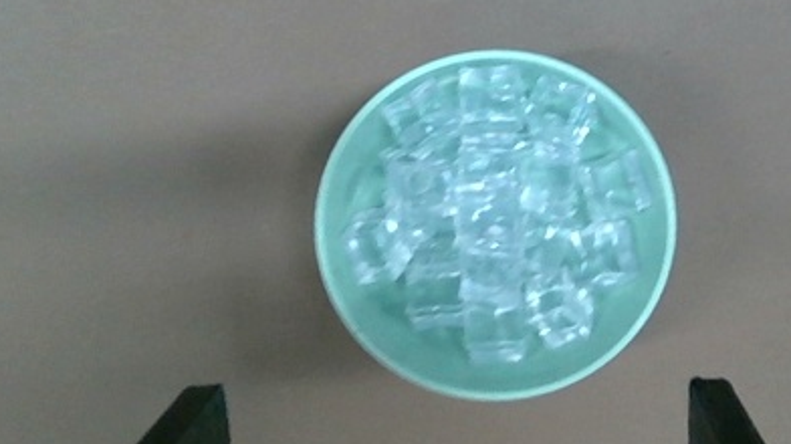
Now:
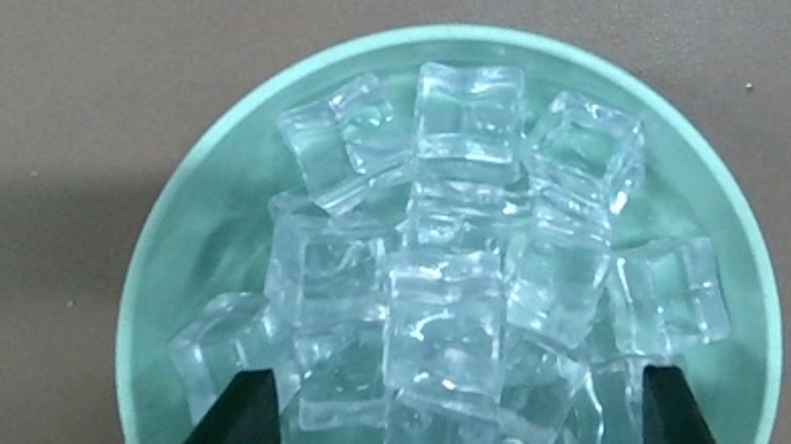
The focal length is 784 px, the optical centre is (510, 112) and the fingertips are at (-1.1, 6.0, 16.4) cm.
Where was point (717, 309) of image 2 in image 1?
[644, 191]
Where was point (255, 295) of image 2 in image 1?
[379, 209]
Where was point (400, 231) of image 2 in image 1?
[457, 164]
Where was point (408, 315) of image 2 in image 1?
[468, 210]
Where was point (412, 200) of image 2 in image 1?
[462, 147]
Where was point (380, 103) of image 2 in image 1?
[438, 94]
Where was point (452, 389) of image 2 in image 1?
[496, 248]
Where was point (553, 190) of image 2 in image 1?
[544, 132]
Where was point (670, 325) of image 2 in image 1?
[616, 204]
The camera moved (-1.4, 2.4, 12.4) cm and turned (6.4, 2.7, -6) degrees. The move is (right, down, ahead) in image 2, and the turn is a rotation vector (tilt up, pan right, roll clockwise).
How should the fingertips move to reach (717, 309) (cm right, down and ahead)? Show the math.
In image 1: (644, 191)
Lens distortion: small
Without the rotation = (644, 191) rotated by (-6.4, -2.7, 6) degrees = (595, 292)
Disparity in x = 595 - 717 = -122 px
Pixels from centre = 595 - 510 = 85 px
Depth = (focal length × move right - pixels from centre × move ahead) / disparity = (784 × (-1.4) - 85 × 12.4) / (-122) = (-1097.6 - 1054) / (-122) = -2151.6 / (-122) = 17.6 cm
Right of the camera = (x - centre x) × depth / focal length = (717 - 510) × 17.6 / 784 = 4.6 cm
Down from the camera = (y - centre y) × depth / focal length = (309 - 112) × 17.6 / 784 = 4.4 cm
From the fingertips = (right, down, depth) - fingertips = (4.6, 4.4, 17.6) - (-1.1, 6.0, 16.4) = (5.7, -1.6, 1.2) cm
Between the fingers? no
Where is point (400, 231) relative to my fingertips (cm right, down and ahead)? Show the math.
In image 1: (457, 164)
Lens distortion: small
Without the rotation = (457, 164) rotated by (-6.4, -2.7, 6) degrees = (409, 245)
Disparity in y = 245 - 231 = 14 px
Pixels from centre = 245 - 112 = 133 px
Depth = (focal length × move down - pixels from centre × move ahead) / disparity = (784 × 2.4 - 133 × 12.4) / 14 = (1881.6 - 1649.2) / 14 = 232.4 / 14 = 16.6 cm
Right of the camera = (x - centre x) × depth / focal length = (400 - 510) × 16.6 / 784 = -2.3 cm
Down from the camera = (y - centre y) × depth / focal length = (231 - 112) × 16.6 / 784 = 2.5 cm
From the fingertips = (right, down, depth) - fingertips = (-2.3, 2.5, 16.6) - (-1.1, 6.0, 16.4) = (-1.2, -3.5, 0.2) cm
Between the fingers? no
